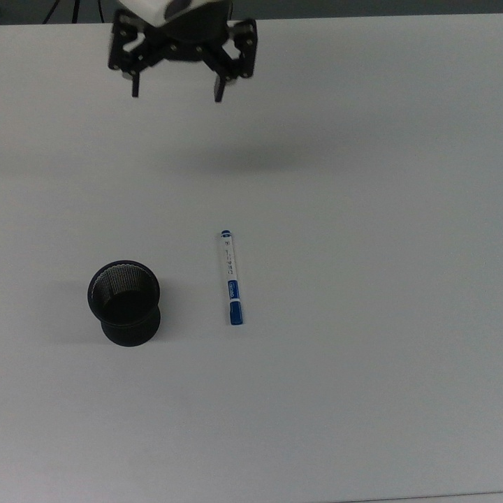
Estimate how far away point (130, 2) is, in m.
0.497
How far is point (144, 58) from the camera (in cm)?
63.2
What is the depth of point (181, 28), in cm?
56.6
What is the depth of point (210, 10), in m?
0.550
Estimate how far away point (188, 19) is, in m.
0.556
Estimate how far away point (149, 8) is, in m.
0.490
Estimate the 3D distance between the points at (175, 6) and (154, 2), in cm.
2.2
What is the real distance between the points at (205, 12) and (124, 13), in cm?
9.7
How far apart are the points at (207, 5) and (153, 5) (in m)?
0.074
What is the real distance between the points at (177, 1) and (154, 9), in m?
0.024
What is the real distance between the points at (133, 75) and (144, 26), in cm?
6.2
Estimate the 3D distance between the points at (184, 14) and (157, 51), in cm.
7.5
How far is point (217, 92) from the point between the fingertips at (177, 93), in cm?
4.5
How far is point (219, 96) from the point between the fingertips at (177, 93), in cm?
4.8
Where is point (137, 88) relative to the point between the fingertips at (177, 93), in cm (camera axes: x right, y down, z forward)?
-4.2, 0.2, -2.7
